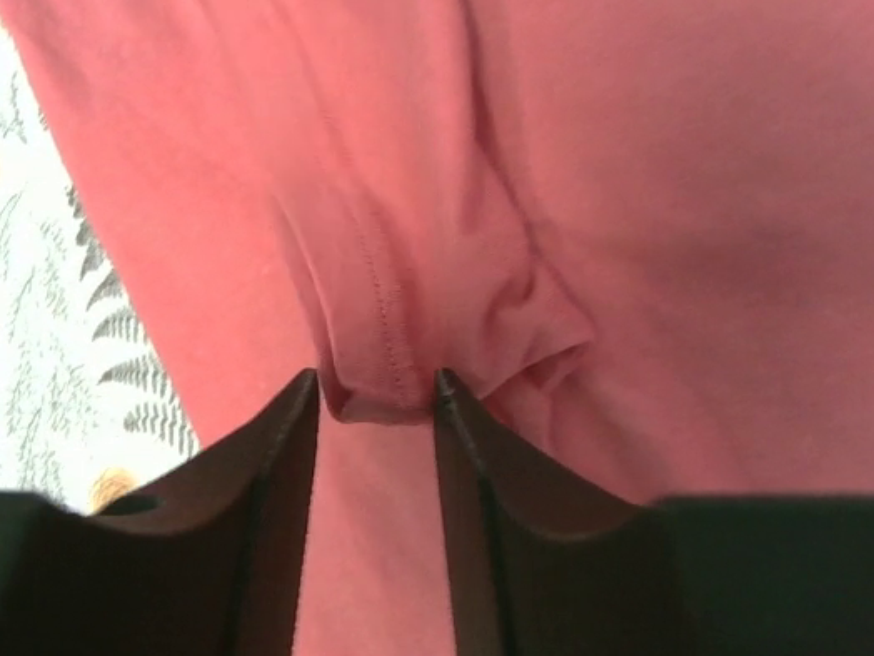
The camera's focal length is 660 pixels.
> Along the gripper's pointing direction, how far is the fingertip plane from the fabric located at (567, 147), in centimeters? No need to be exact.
Roughly 5 cm.
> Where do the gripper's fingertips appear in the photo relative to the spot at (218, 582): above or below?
In the photo, the gripper's fingertips are above the spot at (218, 582).
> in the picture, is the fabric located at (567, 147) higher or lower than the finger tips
The fabric located at (567, 147) is higher in the picture.
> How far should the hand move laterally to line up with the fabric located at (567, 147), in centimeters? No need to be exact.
Approximately 5 cm right.
